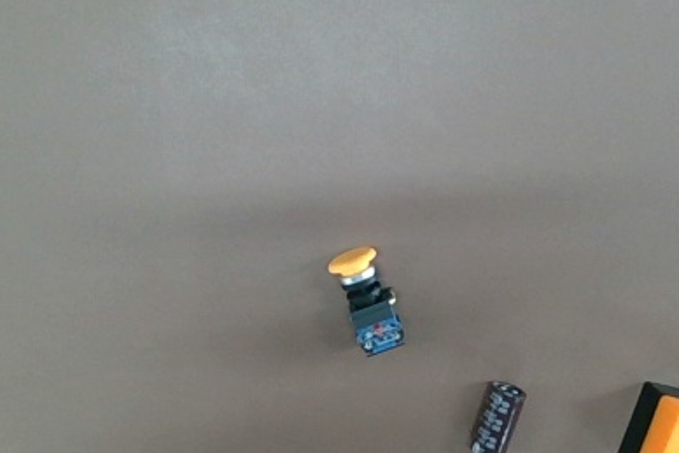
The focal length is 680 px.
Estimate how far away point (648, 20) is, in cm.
49.4
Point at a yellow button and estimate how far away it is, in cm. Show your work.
Pixel: (352, 261)
Opposite edges: (330, 273), (376, 251)
Apparent span = √((376 − 330)² + (273 − 251)²) = 51 px
Real span ≈ 3.8 cm
Distance from the camera = focal length × real span ÷ apparent span = 680 × 3.8 ÷ 51 = 50.7 cm
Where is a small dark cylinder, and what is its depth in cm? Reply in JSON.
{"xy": [501, 408], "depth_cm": 55.2}
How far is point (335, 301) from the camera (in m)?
0.55
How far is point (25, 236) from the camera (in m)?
0.53
